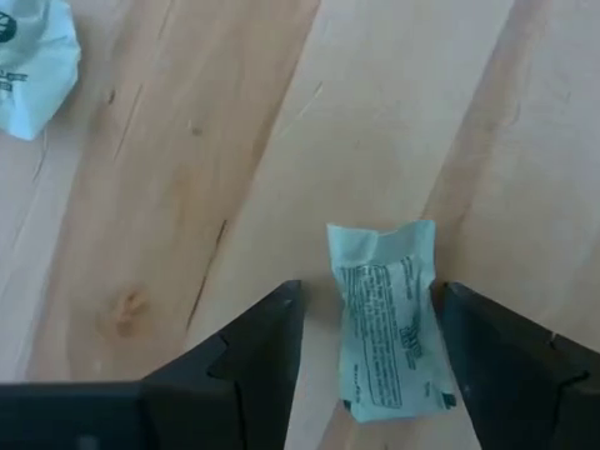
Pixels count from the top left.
Point <424, 360> sits 10 cm from the camera.
The depth of point <464, 21> is 10 cm.
The distance between the lens and point <75, 279> is 11 cm.
Looking at point <510, 349> and point <395, 154>, the one further back is point <395, 154>.
A straight line from point <395, 154> to point <94, 251> would be 8 cm long.
From the lens, point <94, 251> is about 11 cm away.
The distance from the camera to point <434, 250> is 11 cm.
Taking depth into account, point <424, 360> and point <434, 250> are 3 cm apart.
